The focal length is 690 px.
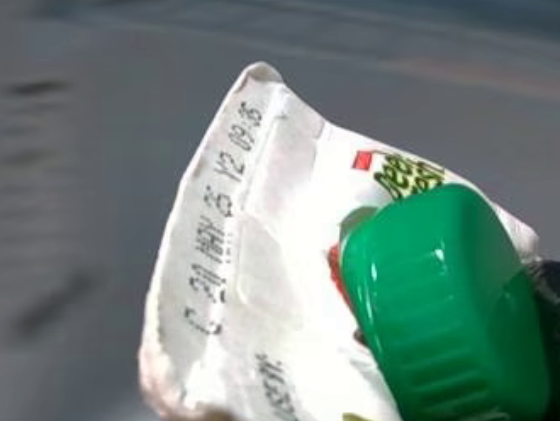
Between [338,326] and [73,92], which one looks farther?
[73,92]

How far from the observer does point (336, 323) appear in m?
0.068

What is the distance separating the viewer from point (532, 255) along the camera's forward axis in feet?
0.274

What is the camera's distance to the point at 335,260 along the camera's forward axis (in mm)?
76

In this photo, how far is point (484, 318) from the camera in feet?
0.211

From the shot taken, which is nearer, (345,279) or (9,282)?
(345,279)

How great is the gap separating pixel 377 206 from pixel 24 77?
9.39 inches

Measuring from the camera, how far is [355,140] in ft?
0.320

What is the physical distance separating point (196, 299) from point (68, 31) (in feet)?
0.882

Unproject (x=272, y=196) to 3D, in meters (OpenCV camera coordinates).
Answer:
(-0.001, -0.002, 0.081)

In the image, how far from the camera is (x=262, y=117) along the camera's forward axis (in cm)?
9.1

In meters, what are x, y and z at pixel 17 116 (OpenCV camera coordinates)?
(-0.104, -0.038, 0.290)

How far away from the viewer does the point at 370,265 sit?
7.0 centimetres

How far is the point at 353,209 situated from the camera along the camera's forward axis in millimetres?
84

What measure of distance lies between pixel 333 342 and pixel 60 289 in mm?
292
